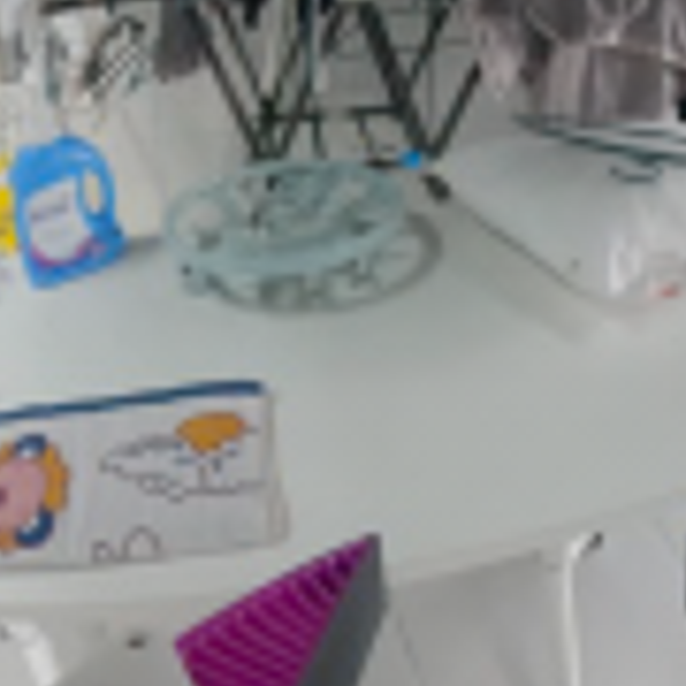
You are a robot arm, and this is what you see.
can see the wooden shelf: N
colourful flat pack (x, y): [102, 476]
